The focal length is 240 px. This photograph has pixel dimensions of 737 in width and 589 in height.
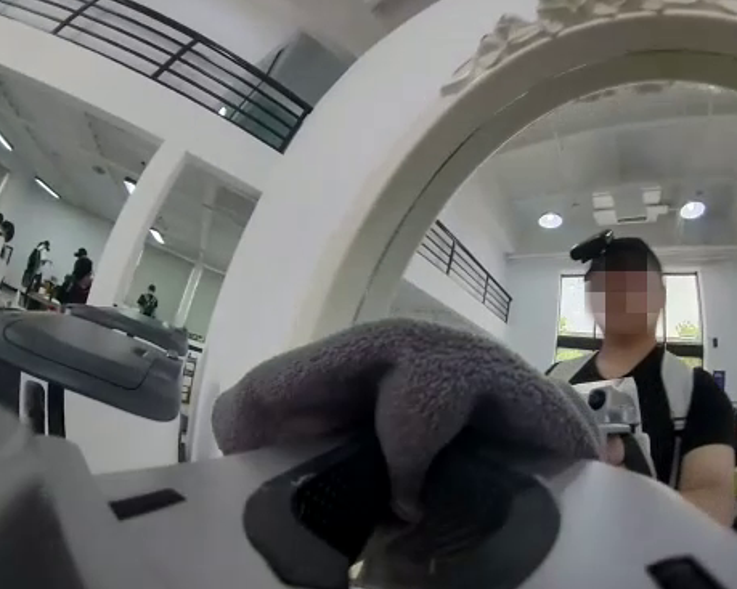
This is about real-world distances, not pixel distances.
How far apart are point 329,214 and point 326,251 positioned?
0.060m

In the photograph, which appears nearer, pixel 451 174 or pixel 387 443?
pixel 387 443

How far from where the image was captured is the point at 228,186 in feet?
6.981

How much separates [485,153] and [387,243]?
126 mm

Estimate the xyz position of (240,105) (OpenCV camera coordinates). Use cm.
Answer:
(-144.9, -204.7, 217.6)

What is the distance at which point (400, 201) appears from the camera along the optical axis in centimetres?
19.7

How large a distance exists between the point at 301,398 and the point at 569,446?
99 mm

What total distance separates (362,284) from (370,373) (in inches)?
5.07

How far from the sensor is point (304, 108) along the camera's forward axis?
2403 mm

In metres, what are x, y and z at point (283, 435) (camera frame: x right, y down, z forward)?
(-0.036, 0.057, 0.090)

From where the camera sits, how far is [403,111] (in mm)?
224

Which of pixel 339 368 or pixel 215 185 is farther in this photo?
pixel 215 185

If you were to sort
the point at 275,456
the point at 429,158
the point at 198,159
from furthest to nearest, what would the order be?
1. the point at 198,159
2. the point at 429,158
3. the point at 275,456

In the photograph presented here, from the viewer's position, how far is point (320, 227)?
0.887ft

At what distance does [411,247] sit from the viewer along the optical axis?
22.0 cm

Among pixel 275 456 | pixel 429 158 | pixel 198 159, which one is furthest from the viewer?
pixel 198 159

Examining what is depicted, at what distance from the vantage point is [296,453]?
0.070 metres

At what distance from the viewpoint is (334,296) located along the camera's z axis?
7.70 inches

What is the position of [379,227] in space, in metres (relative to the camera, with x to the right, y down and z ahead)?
(0.009, -0.056, 0.200)

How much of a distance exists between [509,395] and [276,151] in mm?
2675

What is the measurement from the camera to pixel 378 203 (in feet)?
0.636

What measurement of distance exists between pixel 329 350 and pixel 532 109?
0.824ft

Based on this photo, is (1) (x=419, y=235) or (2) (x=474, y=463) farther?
(1) (x=419, y=235)
